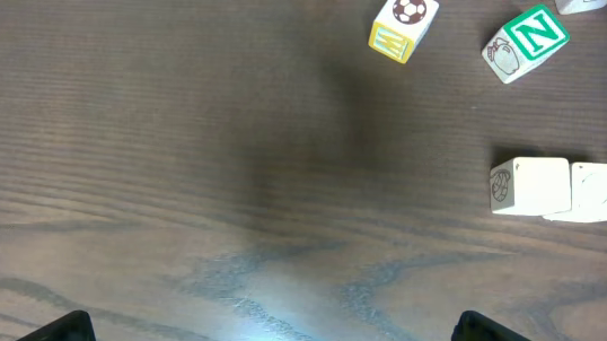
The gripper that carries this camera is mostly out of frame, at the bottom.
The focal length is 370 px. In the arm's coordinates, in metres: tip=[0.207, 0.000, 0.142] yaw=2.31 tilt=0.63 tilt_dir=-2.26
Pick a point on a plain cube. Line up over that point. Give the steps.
Plain cube: pixel (529, 180)
Where the gripper would land: (291, 292)
Offset right in the picture ≈ 0.138 m
Offset up in the picture ≈ 0.068 m
Picture right, in the arm's axes = (cos(yaw), sin(yaw)) = (cos(2.31), sin(2.31)) = (-0.674, 0.739)
Picture up, in the arm's axes = (-sin(yaw), cos(yaw)) = (-0.739, -0.674)
Move = offset right · picture right + offset up · picture up = 0.138 · (-0.674, 0.739) + 0.068 · (-0.739, -0.674) = (-0.143, 0.056) m
Target = tip + move = (0.207, 0.000) + (-0.143, 0.056) = (0.064, 0.056) m
Distance to move = √((-0.143)² + 0.056²) = 0.154 m
Lined up before moving (within 0.02 m)? 0.154 ≥ 0.02, so no
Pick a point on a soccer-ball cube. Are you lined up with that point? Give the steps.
Soccer-ball cube: pixel (406, 16)
Where the gripper would land: (291, 292)
Offset right in the picture ≈ 0.075 m
Offset up in the picture ≈ 0.174 m
Picture right, in the arm's axes = (cos(yaw), sin(yaw)) = (cos(2.31), sin(2.31)) = (-0.674, 0.739)
Picture up, in the arm's axes = (-sin(yaw), cos(yaw)) = (-0.739, -0.674)
Move = offset right · picture right + offset up · picture up = 0.075 · (-0.674, 0.739) + 0.174 · (-0.739, -0.674) = (-0.179, -0.062) m
Target = tip + move = (0.207, 0.000) + (-0.179, -0.062) = (0.028, -0.062) m
Distance to move = √((-0.179)² + (-0.062)²) = 0.189 m
Lined up (within 0.02 m)? 0.189 ≥ 0.02, so no
